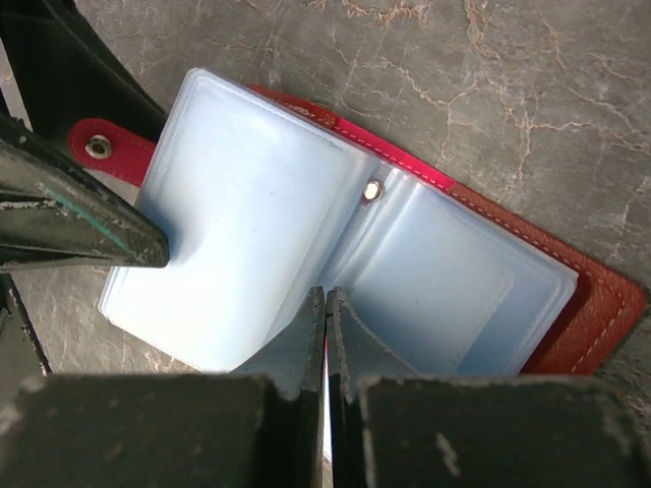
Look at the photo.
Measure the straight-line distance from point (124, 311) to point (70, 258). Use metres.
0.027

Measure the straight-line distance from point (627, 114) to point (57, 171). Use metres.
0.153

Measure the straight-line distance from point (582, 433) to point (250, 327). Use metres.
0.128

Relative to the camera, is point (70, 258) nearer than point (627, 114)? (Y/N)
N.

Let me know the depth of point (582, 433). Use metres.
0.031

Do you think point (565, 141) or point (250, 327) is closer to the camera?
point (565, 141)

